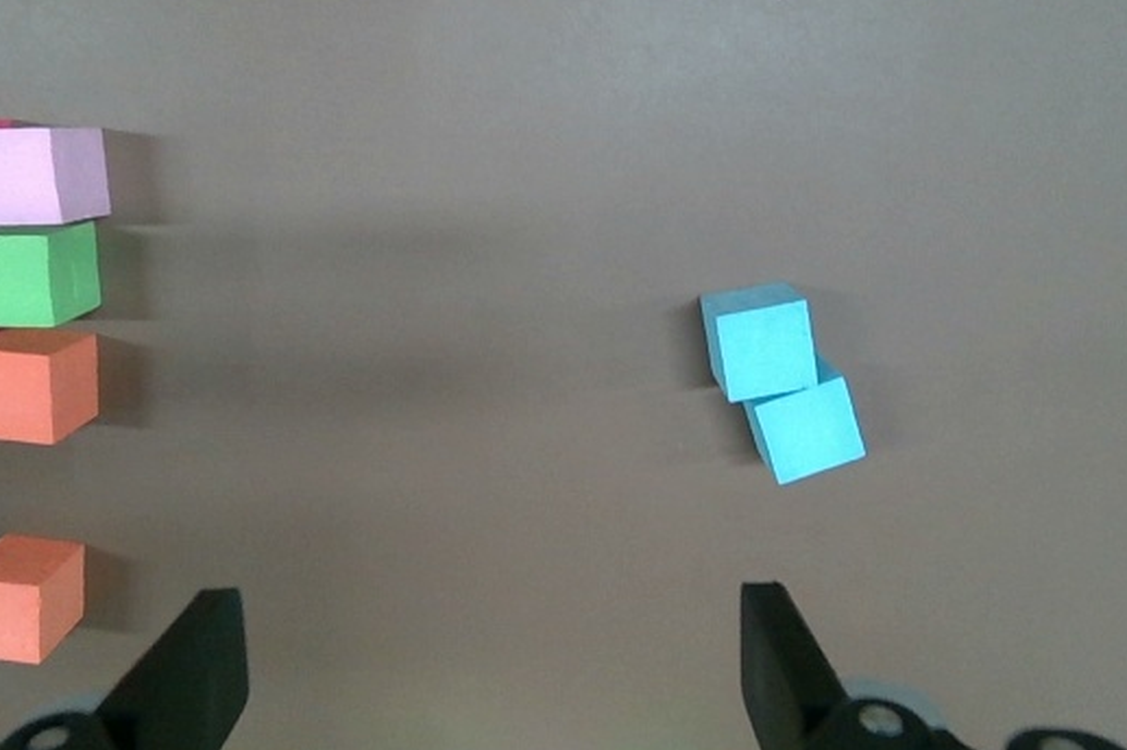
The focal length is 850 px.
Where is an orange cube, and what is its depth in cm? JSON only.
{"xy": [18, 596], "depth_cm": 57.2}
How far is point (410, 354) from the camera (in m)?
0.600
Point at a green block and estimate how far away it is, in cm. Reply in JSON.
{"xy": [25, 275], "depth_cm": 52.5}
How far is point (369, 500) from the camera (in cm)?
62.3
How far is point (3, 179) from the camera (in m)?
0.510
